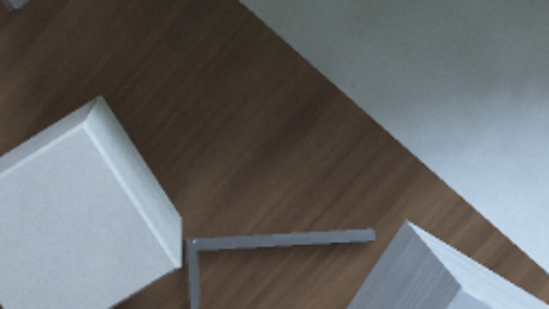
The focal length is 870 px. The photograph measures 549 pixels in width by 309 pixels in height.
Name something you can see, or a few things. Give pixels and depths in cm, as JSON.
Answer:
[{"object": "hex key", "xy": [258, 243], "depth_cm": 19.2}, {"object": "cube", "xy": [65, 226], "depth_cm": 15.6}]

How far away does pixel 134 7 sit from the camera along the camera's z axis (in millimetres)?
180

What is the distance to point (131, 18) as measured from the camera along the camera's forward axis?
181 mm

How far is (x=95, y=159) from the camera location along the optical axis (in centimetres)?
15.4

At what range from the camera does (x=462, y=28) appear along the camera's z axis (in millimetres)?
189

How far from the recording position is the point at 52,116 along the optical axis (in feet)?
0.602

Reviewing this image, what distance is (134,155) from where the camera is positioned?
0.588ft

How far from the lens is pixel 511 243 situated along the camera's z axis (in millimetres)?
200
